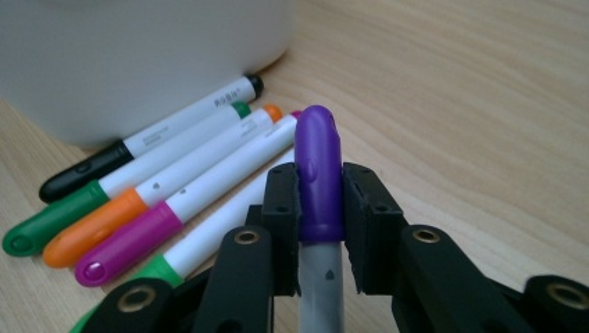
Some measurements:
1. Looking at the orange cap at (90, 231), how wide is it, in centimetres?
1.3
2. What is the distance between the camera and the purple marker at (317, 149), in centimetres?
9.8
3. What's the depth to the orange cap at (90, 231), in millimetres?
136
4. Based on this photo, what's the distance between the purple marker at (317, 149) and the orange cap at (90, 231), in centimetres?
11.2
